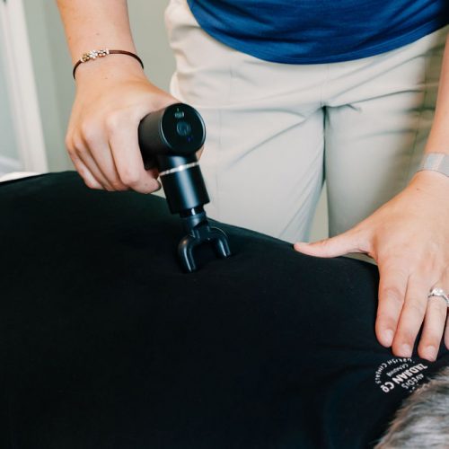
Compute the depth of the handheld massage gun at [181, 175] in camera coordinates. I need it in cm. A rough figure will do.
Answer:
82 centimetres
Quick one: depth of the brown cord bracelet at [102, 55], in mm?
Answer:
912 millimetres
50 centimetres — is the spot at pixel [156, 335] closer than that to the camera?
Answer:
no
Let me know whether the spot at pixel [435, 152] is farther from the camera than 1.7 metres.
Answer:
no
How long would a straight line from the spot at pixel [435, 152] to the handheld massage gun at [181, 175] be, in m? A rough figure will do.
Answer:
0.24 metres
